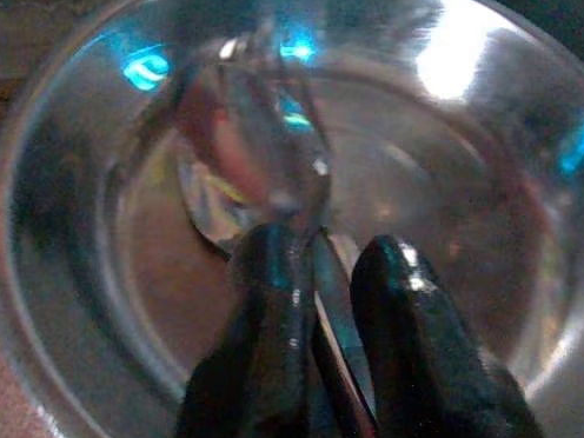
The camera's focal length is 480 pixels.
Operator: Which is at a greater distance from the camera, the spot at column 92, row 402 or the spot at column 546, row 277?
Robot: the spot at column 546, row 277
Operator: How far is the spot at column 192, row 241 from where the picture was taken?
Robot: roughly 0.139 m
Operator: Work out which of the spot at column 412, row 111 and the spot at column 97, row 19 is closer to the camera.
Robot: the spot at column 97, row 19
